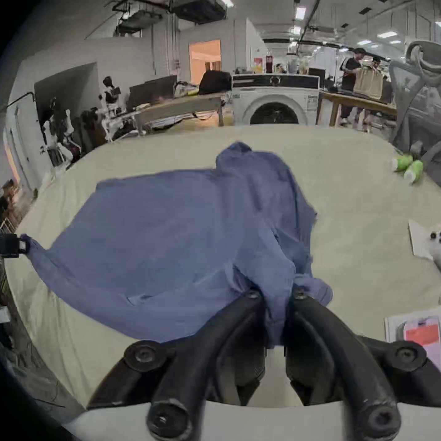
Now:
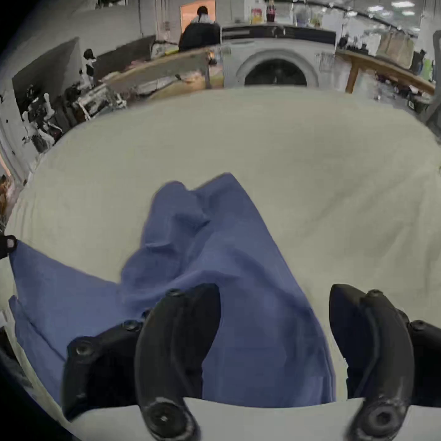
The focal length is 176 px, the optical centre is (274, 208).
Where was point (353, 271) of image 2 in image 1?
[309, 196]
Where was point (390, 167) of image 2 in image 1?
[341, 162]
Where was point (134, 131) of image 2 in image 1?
[177, 147]
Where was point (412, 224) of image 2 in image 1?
[350, 184]
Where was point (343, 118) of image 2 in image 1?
[316, 141]
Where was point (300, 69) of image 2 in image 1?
[292, 109]
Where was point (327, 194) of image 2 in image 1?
[298, 172]
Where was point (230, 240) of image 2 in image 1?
[251, 183]
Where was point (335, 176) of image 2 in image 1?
[304, 166]
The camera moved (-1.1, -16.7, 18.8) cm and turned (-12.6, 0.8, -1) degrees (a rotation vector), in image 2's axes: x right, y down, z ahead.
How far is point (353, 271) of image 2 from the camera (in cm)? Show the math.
Same point in image 1: (309, 196)
Lens distortion: too large to triangulate
Estimated depth ≈ 16.1 cm
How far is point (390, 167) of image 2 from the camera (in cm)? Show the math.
Same point in image 1: (341, 162)
Lens distortion: too large to triangulate
Estimated depth ≈ 27.1 cm
